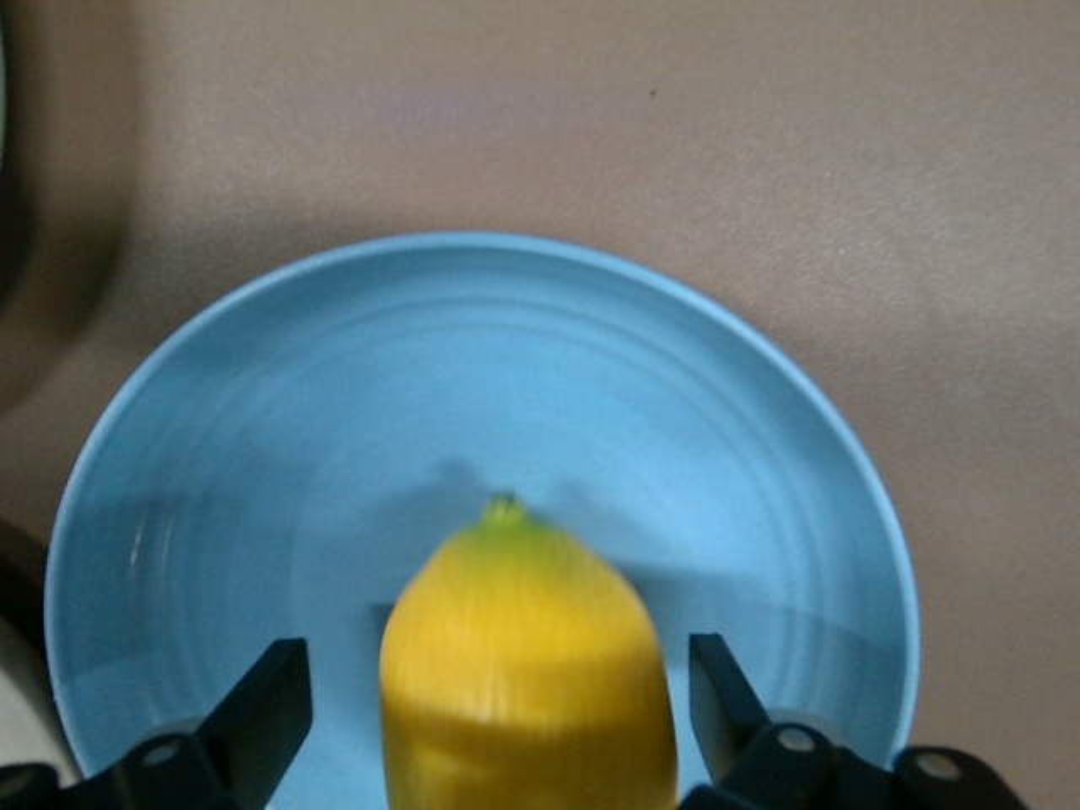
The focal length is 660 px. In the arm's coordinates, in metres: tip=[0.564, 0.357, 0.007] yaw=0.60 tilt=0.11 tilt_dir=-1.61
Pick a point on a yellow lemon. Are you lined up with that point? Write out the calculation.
Yellow lemon: at (520, 658)
Where the gripper would land: (503, 631)
Gap right in the image ≈ 0.009 m
Gap up in the image ≈ 0.024 m (measured in the arm's xy plane; from this camera angle, the point appears below the landing spot)
Image right, in the arm's axes = (cos(yaw), sin(yaw)) = (cos(0.60), sin(0.60)) = (0.825, 0.565)
Image up, in the arm's axes = (-sin(yaw), cos(yaw)) = (-0.565, 0.825)
Move = gap right × image right + gap up × image up = 0.009 × (0.825, 0.565) + 0.024 × (-0.565, 0.825) = (-0.006, 0.025) m
New position = tip + move = (0.564, 0.357) + (-0.006, 0.025) = (0.558, 0.382) m
Length of the move = √((-0.006)² + 0.025²) = 0.026 m
Lined up (within 0.02 m)? 0.026 ≥ 0.02, so no
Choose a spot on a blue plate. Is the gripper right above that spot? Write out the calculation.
Blue plate: at (507, 372)
Where the gripper would land: (503, 631)
Gap right in the image ≈ 0.003 m
Gap up in the image ≈ 0.070 m
Image right, in the arm's axes = (cos(yaw), sin(yaw)) = (cos(0.60), sin(0.60)) = (0.825, 0.565)
Image up, in the arm's axes = (-sin(yaw), cos(yaw)) = (-0.565, 0.825)
Move = gap right × image right + gap up × image up = 0.003 × (0.825, 0.565) + 0.070 × (-0.565, 0.825) = (-0.037, 0.059) m
New position = tip + move = (0.564, 0.357) + (-0.037, 0.059) = (0.527, 0.416) m
Length of the move = √((-0.037)² + 0.059²) = 0.070 m
Lined up (within 0.02 m)? 0.070 ≥ 0.02, so no
